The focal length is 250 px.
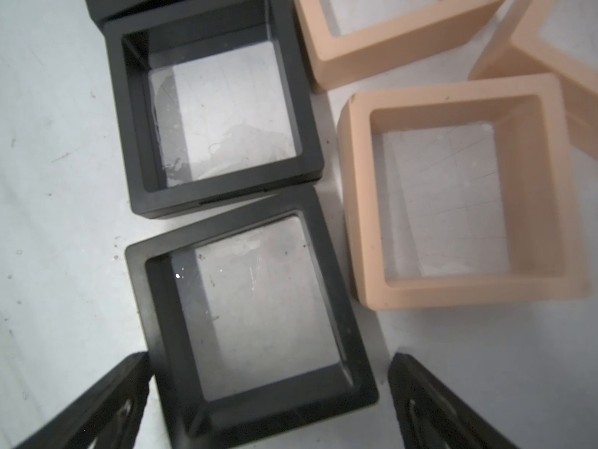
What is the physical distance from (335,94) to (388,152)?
32mm

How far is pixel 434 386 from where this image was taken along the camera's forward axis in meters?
0.08

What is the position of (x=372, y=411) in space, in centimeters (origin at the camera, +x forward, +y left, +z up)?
(10.0, -2.7, -6.6)

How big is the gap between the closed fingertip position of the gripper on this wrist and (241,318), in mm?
21

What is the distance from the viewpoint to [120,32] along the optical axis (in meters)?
0.09

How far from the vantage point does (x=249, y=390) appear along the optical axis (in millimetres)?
97

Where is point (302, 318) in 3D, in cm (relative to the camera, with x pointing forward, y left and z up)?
(10.0, -0.1, -3.5)

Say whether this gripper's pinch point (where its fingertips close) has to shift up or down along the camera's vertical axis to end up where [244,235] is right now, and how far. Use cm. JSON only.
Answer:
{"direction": "up", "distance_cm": 4.7}

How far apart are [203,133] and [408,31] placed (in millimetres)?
84

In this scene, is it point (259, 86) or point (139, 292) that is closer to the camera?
point (139, 292)

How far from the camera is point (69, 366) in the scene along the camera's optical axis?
9.3 centimetres

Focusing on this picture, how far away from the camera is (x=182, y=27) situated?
94 mm

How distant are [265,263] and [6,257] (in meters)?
0.11

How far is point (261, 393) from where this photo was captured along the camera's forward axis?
0.309ft

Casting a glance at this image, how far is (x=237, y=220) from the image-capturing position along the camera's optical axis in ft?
0.29

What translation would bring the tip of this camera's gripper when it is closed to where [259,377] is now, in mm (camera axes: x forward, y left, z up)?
(3, 5, -5)

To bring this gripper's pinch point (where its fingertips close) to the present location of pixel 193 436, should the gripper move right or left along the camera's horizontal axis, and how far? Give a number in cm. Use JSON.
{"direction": "left", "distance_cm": 2.5}

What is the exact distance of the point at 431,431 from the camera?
0.08m

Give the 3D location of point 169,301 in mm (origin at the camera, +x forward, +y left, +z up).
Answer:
(90, 50, -27)

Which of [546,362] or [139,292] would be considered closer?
[139,292]

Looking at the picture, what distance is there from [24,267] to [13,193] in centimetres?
3.1

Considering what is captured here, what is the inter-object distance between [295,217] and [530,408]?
109mm

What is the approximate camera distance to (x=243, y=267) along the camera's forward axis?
0.10 meters

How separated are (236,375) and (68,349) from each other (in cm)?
7.1
